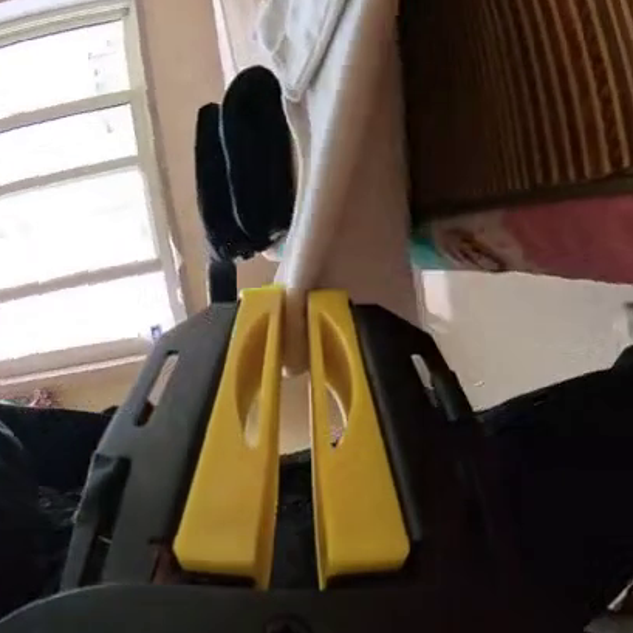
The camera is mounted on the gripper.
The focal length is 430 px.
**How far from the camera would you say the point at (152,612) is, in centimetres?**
Its depth is about 4.6 cm.

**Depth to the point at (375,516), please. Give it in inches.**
2.6 in from the camera.

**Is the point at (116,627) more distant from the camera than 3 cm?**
yes

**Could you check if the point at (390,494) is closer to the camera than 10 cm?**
yes

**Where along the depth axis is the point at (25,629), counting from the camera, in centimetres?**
I'd estimate 4.0 cm.

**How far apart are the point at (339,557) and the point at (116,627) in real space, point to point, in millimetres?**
Best guess: 34 mm.

